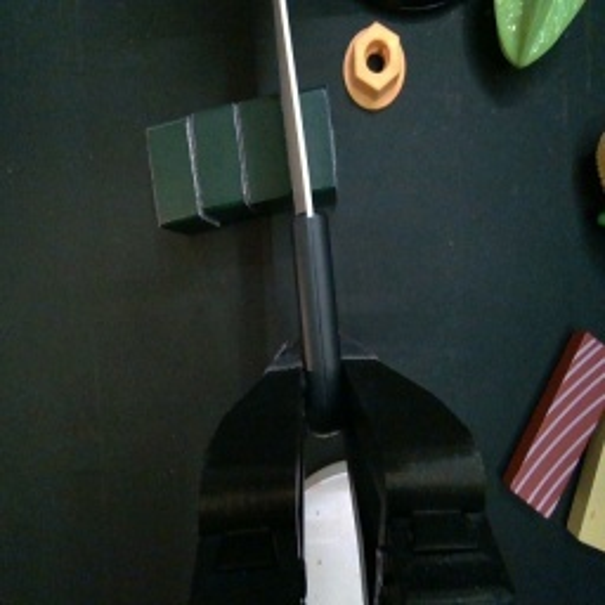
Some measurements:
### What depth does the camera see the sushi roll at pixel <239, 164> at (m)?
0.166

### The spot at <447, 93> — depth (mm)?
199

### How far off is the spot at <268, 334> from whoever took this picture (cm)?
20.2

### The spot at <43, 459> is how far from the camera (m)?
0.205

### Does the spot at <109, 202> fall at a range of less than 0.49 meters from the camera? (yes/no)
Yes.

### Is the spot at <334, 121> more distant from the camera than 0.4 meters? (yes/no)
No.

